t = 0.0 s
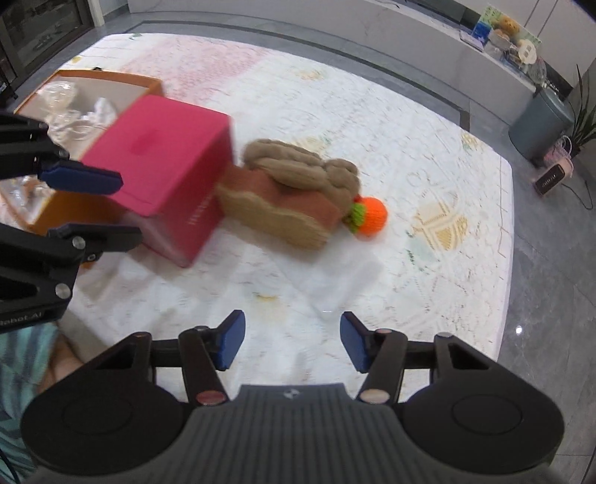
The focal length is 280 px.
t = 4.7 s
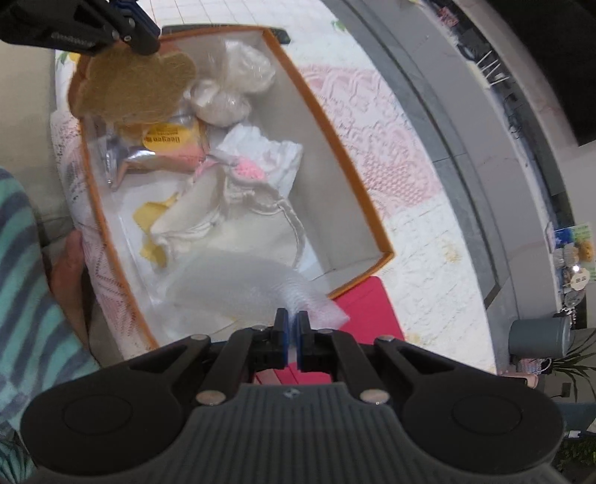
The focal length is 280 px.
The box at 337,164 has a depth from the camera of 0.253 metres.
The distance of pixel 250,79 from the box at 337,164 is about 0.129 metres.
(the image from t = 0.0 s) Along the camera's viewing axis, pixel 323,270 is 0.290 metres out.
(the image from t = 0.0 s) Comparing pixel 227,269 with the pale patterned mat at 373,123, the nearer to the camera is pixel 227,269.
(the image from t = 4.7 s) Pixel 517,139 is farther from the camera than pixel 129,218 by 0.839 metres.
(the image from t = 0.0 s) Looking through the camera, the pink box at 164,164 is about 0.193 metres away.
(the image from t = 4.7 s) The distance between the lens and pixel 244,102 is 0.280 metres.
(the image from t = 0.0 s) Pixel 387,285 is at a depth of 0.290 metres.
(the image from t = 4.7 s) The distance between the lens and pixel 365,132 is 0.416 metres.
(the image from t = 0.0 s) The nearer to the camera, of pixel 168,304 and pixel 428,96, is pixel 168,304.
